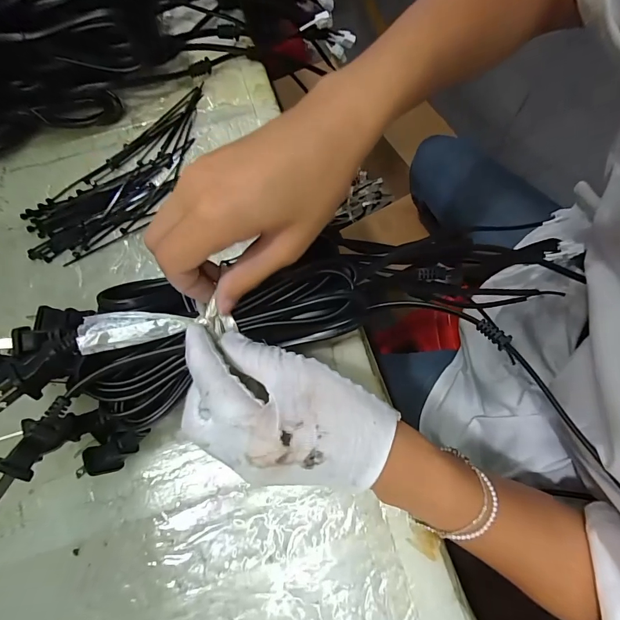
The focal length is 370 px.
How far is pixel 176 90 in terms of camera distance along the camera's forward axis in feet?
1.250

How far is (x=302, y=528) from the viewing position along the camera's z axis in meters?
0.255

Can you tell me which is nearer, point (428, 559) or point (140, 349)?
point (140, 349)

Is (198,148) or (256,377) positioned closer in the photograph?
(256,377)

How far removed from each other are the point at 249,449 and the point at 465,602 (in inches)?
7.41

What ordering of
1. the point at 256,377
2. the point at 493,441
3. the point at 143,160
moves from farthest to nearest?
the point at 493,441, the point at 143,160, the point at 256,377

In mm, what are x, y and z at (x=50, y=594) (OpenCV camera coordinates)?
(-172, 189, 247)

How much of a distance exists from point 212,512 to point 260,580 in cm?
5.3

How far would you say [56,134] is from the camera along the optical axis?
0.360 metres

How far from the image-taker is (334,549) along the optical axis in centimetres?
24.9

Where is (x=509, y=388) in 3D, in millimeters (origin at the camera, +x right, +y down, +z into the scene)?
(205, 81, 383)

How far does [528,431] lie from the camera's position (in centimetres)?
37.1

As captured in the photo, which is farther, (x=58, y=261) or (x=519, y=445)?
(x=519, y=445)

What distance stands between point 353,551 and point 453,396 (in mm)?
263

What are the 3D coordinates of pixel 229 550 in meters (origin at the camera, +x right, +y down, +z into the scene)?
(-0.054, 0.162, 0.251)

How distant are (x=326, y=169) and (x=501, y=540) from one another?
10.27 inches

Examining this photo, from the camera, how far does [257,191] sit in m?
0.175

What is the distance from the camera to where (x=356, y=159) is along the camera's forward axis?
0.630 feet

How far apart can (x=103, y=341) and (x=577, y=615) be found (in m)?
0.355

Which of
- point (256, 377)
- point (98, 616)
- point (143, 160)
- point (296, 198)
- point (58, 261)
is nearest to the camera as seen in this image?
point (296, 198)

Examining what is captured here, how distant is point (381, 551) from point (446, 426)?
22.7 cm

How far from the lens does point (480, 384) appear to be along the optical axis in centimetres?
41.8

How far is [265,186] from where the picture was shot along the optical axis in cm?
17.6
